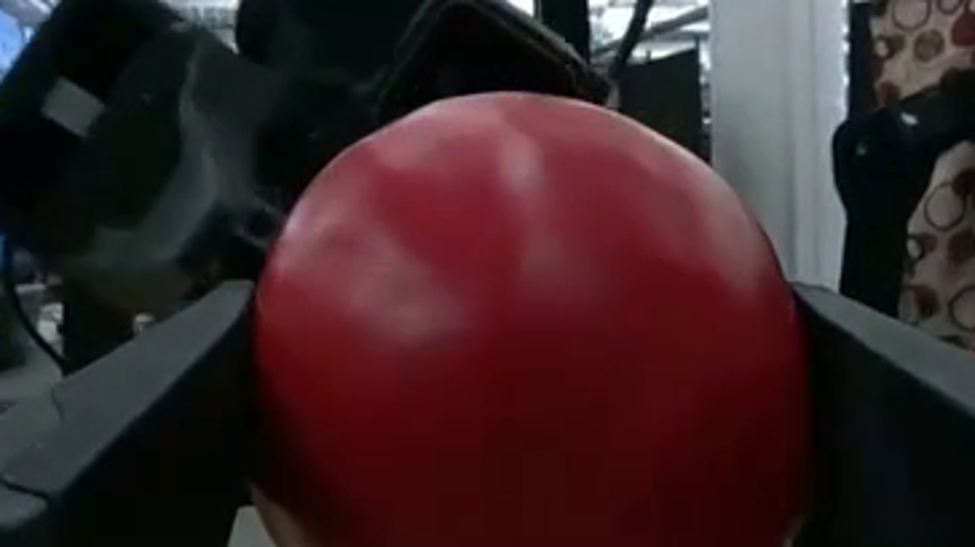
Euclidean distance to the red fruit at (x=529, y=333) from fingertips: 2.6 cm.
